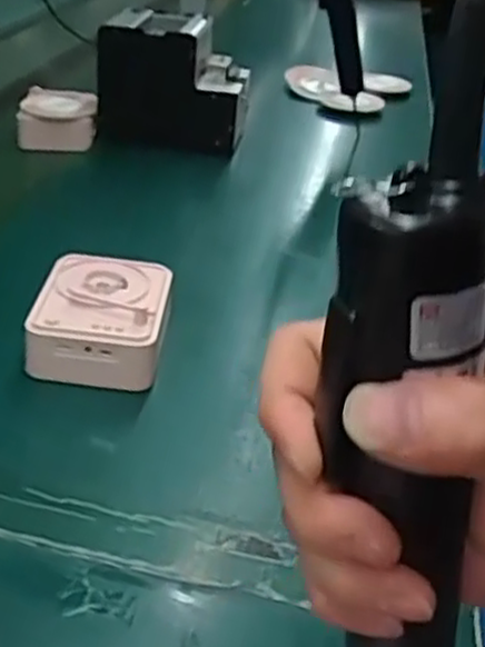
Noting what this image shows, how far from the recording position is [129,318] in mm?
588

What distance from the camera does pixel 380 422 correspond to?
0.189 metres

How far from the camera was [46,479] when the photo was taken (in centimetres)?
49.8

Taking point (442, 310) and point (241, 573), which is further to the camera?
point (241, 573)

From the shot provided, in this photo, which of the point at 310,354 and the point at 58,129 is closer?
the point at 310,354

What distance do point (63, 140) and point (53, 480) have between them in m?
0.617

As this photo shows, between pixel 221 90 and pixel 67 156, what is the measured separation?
0.211 m

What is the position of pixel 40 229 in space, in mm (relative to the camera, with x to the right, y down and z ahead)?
(-257, -120, 1012)

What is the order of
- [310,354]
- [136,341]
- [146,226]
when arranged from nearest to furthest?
[310,354], [136,341], [146,226]

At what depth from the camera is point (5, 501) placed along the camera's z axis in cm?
47.8

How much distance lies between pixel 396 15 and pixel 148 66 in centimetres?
142.7

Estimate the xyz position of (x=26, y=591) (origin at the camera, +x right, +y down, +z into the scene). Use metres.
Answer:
(-0.117, 0.145, 0.427)

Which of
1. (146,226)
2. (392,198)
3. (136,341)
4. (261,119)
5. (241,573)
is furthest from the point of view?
(261,119)

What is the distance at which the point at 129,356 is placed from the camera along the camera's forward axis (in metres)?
0.576

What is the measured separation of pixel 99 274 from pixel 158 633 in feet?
1.013

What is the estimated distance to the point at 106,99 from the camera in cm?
100.4

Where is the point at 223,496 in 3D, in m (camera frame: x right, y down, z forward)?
(-0.013, 0.109, 0.509)

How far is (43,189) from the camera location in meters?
1.010

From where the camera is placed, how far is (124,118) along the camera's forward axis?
101.2 centimetres

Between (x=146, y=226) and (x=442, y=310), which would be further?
(x=146, y=226)

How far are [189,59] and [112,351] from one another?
515 millimetres

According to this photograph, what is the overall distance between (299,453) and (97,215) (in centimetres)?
83.4

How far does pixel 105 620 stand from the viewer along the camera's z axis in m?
0.420
